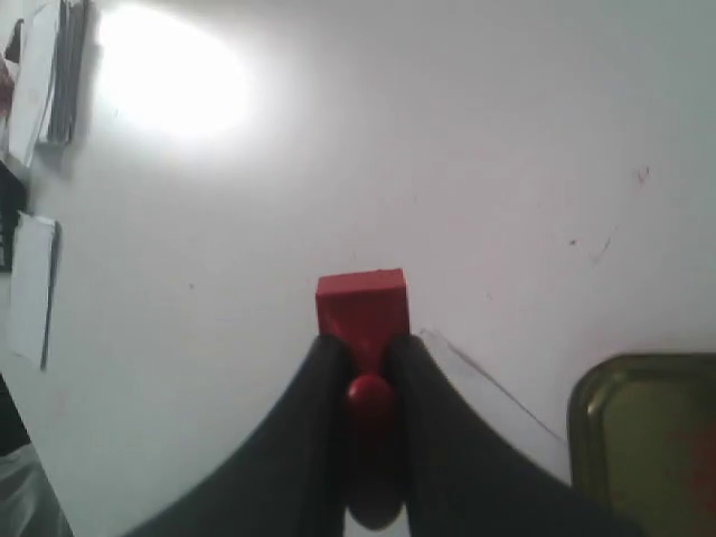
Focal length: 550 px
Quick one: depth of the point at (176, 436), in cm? Approximately 39.5 cm.
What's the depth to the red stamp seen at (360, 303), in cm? Approximately 11.3 cm.
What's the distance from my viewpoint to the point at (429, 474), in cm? Approximately 6.9 cm.
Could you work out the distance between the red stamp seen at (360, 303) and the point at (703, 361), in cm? Approximately 14.0 cm.
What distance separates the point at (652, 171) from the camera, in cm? Approximately 21.1 cm.
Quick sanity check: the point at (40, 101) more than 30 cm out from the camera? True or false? True.
